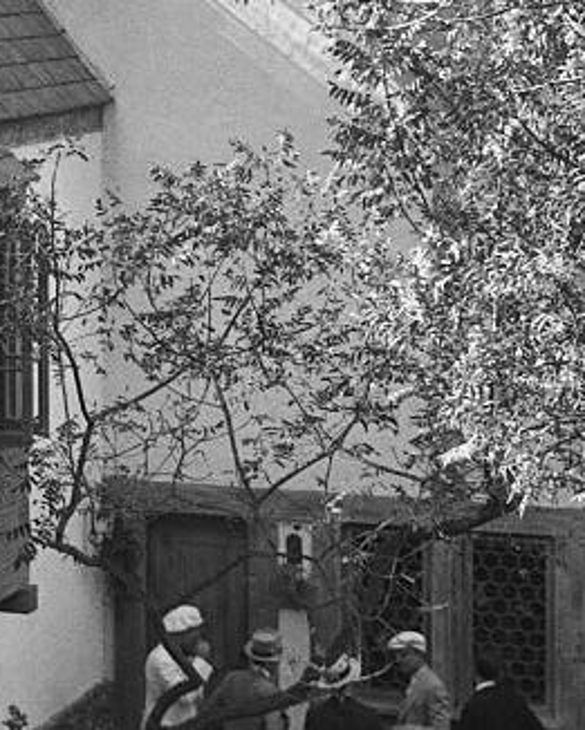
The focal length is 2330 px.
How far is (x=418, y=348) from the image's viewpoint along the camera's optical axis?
11139mm

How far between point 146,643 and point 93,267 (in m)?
4.92

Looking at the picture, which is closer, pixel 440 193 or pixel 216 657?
pixel 440 193

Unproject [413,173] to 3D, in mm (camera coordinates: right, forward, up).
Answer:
(576, 11110, 911)

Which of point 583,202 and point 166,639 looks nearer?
point 583,202

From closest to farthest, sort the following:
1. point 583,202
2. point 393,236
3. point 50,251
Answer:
point 583,202
point 50,251
point 393,236

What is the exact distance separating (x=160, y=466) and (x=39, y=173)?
118 inches

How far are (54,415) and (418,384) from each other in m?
5.08

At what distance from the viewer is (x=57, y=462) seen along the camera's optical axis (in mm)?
15109

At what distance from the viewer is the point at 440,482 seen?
12260mm

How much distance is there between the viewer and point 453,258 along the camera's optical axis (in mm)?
10676

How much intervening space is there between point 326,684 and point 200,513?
313cm

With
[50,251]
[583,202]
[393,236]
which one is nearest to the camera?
[583,202]

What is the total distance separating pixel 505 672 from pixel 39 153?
4551 mm

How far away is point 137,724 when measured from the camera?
17.1 meters

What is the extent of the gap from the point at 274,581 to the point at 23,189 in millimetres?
4336

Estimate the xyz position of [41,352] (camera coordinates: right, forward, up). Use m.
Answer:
(-1.45, 13.42, 0.07)

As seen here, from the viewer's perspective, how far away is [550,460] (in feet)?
35.3

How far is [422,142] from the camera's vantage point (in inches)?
433

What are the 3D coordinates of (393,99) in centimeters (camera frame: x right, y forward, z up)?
(47, 1089, 124)

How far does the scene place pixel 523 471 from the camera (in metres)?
10.7

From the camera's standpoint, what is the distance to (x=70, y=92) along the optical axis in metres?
16.0

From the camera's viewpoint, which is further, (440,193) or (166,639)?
(166,639)
